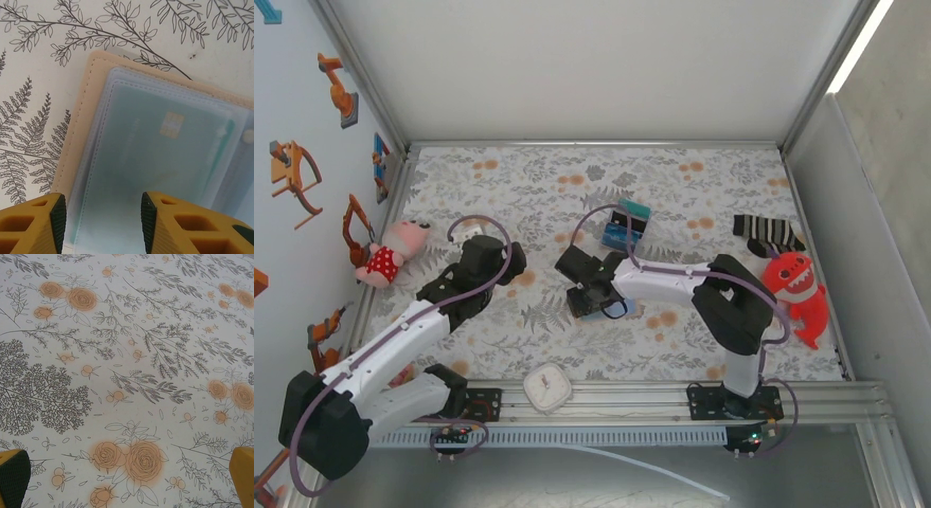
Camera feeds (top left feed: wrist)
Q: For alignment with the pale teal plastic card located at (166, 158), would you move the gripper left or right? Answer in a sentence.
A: For alignment with the pale teal plastic card located at (166, 158), the direction of travel is right.
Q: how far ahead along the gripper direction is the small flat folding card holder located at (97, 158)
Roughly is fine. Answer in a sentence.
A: In the gripper's forward direction, the gap from the tips to the small flat folding card holder located at (97, 158) measures 2 centimetres.
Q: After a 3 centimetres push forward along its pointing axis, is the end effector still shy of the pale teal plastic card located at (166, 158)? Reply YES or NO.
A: NO.
